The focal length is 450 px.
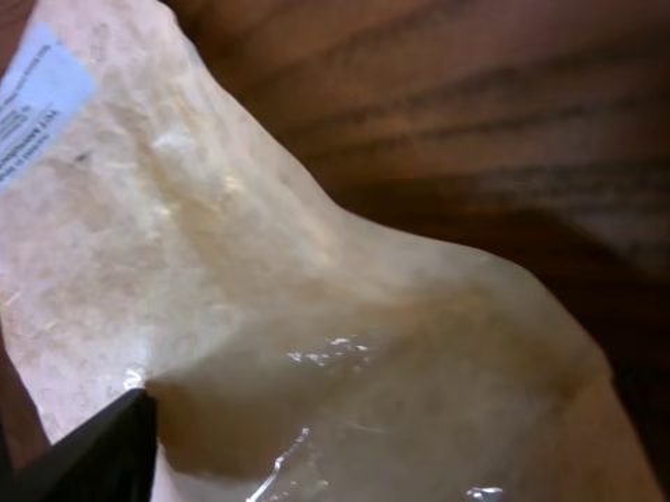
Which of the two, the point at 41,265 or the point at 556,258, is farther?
the point at 41,265

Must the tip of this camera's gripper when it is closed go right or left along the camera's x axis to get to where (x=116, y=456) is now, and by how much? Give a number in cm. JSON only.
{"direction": "left", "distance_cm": 3.1}

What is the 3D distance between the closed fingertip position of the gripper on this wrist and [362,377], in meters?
0.012

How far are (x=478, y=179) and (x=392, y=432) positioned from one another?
53 mm

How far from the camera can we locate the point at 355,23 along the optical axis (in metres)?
0.098

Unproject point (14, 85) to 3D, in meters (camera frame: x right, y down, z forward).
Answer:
(-0.101, -0.052, 0.137)

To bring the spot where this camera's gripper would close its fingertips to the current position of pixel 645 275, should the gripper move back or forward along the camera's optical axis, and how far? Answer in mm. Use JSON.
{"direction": "back", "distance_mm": 19}

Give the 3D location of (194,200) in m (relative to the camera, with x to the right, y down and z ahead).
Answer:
(-0.036, -0.013, 0.113)

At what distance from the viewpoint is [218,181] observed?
0.111m

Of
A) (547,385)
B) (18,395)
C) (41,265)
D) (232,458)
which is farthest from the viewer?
(18,395)

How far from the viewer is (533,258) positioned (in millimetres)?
86

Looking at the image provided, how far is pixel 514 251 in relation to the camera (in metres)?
0.088

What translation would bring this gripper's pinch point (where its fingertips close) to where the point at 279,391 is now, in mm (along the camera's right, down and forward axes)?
(-9, -3, 5)

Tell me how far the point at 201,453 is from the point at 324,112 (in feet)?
0.283

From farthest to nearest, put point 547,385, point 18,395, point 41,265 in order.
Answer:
1. point 18,395
2. point 41,265
3. point 547,385

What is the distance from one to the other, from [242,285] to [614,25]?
8.7 centimetres

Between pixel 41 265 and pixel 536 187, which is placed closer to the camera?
pixel 536 187

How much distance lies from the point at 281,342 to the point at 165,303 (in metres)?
0.035

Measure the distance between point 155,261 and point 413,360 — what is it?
0.070 meters

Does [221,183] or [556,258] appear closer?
[556,258]

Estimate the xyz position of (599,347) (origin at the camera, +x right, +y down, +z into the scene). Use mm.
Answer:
(47, 17, 82)

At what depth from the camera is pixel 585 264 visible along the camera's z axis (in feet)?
0.264

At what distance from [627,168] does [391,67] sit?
4.8 centimetres

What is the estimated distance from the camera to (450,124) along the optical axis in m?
0.090

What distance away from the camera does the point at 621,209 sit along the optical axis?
76 millimetres

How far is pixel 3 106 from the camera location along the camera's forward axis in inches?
5.50

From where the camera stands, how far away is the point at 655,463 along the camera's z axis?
0.081 m
